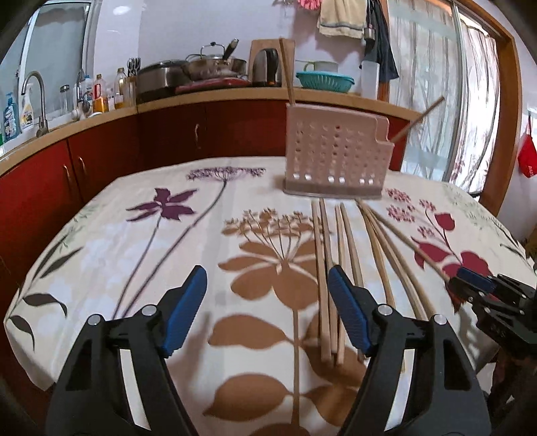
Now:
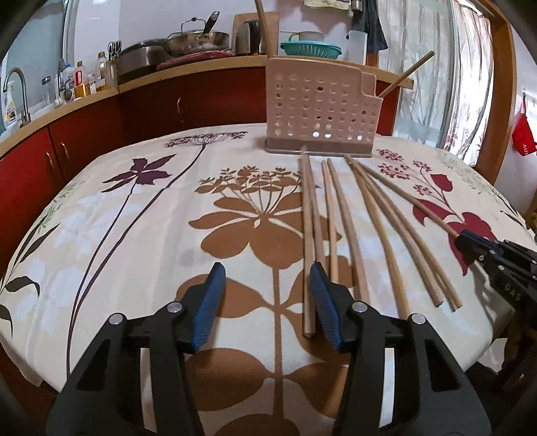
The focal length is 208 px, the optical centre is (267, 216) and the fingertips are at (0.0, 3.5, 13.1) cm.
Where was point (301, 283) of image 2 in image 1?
[317, 321]
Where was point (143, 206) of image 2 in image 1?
[171, 243]
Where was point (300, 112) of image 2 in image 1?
[317, 158]
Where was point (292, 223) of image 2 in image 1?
[309, 270]
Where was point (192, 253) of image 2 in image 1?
[224, 294]
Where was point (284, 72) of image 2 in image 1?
[305, 120]
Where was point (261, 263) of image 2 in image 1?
[283, 305]
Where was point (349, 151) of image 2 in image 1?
[361, 194]
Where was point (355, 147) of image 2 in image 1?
[367, 190]
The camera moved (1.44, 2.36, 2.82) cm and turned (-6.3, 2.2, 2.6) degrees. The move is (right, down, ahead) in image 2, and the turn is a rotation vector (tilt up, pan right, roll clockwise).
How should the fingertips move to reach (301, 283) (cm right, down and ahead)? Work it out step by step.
Match in image 1: (317, 321)
Lens distortion: too large to triangulate
Depth ~ 13.4 cm
Right of the camera ~ 2.2 cm
Down from the camera ~ 4.5 cm
Offset = (right, down, depth) - fingertips = (2.2, 4.5, 13.4) - (0.0, 3.5, 13.1) = (2.2, 1.0, 0.3) cm
Between the fingers? maybe
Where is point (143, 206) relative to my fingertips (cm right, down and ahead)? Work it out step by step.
Match in image 1: (171, 243)
Lens distortion: too large to triangulate
Depth ~ 20.2 cm
Right of the camera ~ -14.0 cm
Down from the camera ~ -1.2 cm
Offset = (right, down, depth) - fingertips = (-14.0, -1.2, 20.2) - (0.0, 3.5, 13.1) = (-14.0, -4.7, 7.1) cm
Between the fingers? no
